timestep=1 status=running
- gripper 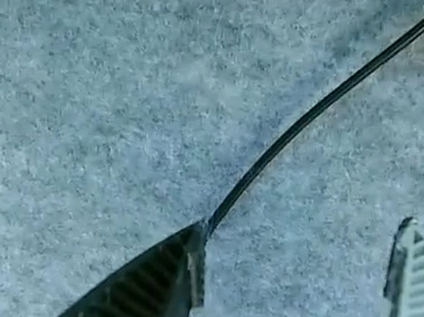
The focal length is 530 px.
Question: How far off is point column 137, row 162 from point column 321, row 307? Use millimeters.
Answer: ~91 mm

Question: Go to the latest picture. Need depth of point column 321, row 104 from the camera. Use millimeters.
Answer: ~183 mm

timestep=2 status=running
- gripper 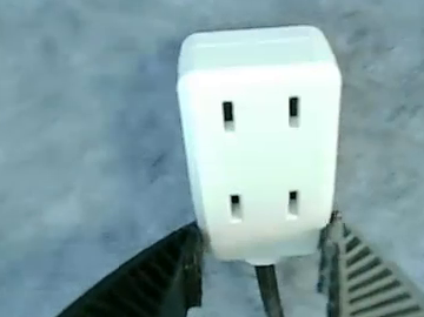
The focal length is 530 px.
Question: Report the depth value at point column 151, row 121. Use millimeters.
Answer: ~126 mm

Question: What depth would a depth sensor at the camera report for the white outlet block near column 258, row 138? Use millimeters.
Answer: ~108 mm

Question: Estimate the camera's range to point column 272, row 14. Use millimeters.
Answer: ~121 mm

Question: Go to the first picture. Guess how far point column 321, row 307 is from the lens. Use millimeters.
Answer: ~202 mm

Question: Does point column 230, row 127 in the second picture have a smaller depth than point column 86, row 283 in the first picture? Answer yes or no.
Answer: Yes

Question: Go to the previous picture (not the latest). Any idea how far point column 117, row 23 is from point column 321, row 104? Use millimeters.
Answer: ~82 mm

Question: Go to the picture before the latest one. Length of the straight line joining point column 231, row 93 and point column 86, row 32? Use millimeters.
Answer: ~61 mm

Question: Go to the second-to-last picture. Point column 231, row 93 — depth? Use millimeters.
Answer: ~195 mm

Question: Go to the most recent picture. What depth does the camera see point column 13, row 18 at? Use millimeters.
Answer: ~103 mm

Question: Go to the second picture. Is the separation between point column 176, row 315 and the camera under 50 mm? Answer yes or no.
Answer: No

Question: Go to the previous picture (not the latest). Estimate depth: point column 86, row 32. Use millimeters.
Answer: ~206 mm

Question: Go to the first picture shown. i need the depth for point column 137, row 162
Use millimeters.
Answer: ~210 mm

